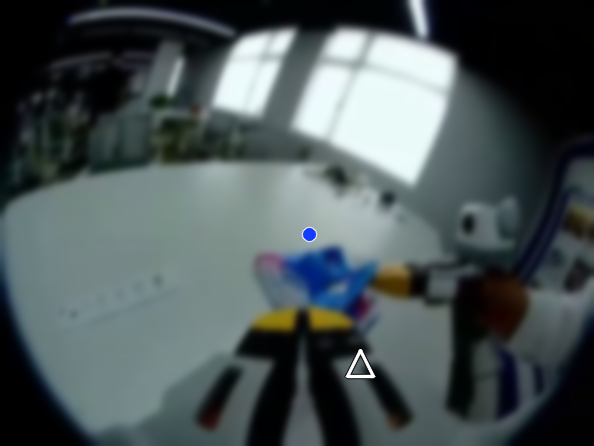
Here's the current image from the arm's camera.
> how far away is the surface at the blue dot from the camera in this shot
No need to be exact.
60 cm
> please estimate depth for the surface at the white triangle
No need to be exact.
5 cm
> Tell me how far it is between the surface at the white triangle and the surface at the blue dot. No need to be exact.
55 cm
